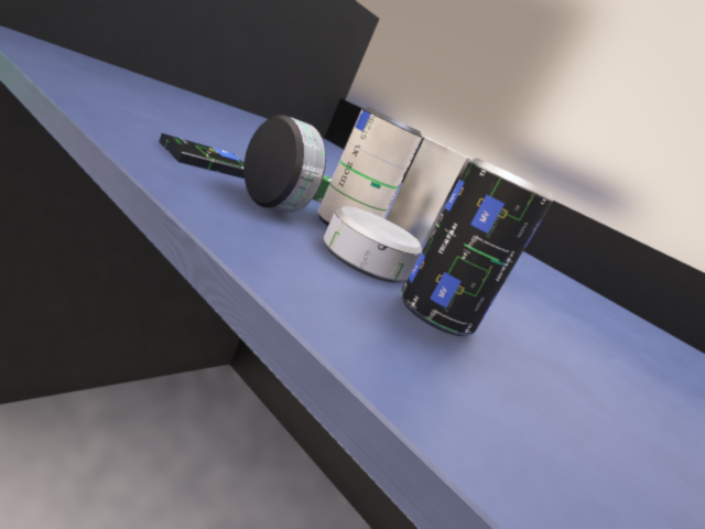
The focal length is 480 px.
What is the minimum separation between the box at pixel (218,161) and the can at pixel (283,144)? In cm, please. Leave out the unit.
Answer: 3.8
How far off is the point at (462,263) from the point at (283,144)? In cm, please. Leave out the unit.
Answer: 19.2
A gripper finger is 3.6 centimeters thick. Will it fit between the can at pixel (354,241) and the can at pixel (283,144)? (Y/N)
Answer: N
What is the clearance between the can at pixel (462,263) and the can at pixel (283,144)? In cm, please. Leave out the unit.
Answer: 11.5
